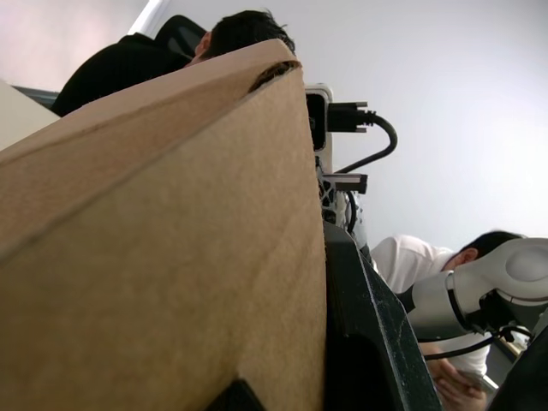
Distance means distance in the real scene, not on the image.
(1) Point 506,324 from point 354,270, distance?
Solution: 12.7 inches
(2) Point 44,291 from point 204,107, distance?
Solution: 1.5 inches
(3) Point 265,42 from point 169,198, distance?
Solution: 2.1 inches
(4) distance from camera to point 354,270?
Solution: 2.6 inches
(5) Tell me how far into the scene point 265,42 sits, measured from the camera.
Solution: 3.3 inches
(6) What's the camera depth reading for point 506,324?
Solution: 11.9 inches
